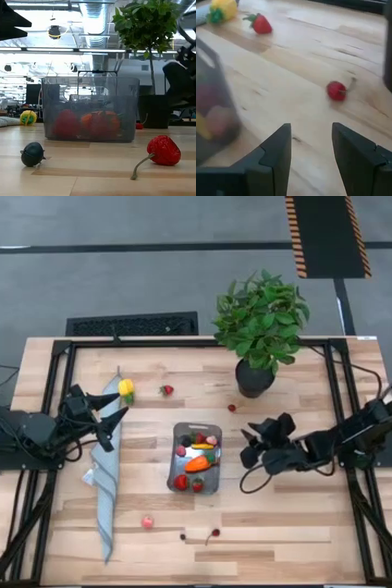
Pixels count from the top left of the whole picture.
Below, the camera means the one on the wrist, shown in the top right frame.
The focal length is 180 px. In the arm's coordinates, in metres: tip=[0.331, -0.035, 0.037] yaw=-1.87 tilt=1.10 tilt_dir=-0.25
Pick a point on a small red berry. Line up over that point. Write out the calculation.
Small red berry: at (336, 90)
Where the gripper would land: (313, 165)
Offset right in the image ≈ 0.030 m
Offset up in the image ≈ 0.078 m
Image right, in the arm's axes = (cos(yaw), sin(yaw)) = (cos(-1.87), sin(-1.87)) = (-0.295, -0.956)
Image up, in the arm's axes = (-sin(yaw), cos(yaw)) = (0.956, -0.295)
Move = offset right × image right + offset up × image up = 0.030 × (-0.295, -0.956) + 0.078 × (0.956, -0.295) = (0.066, -0.052) m
New position = tip + move = (0.331, -0.035) + (0.066, -0.052) = (0.397, -0.087) m
Length of the move = √(0.066² + (-0.052)²) = 0.084 m
Lined up to begin with (within 0.02 m)? 0.084 ≥ 0.02, so no
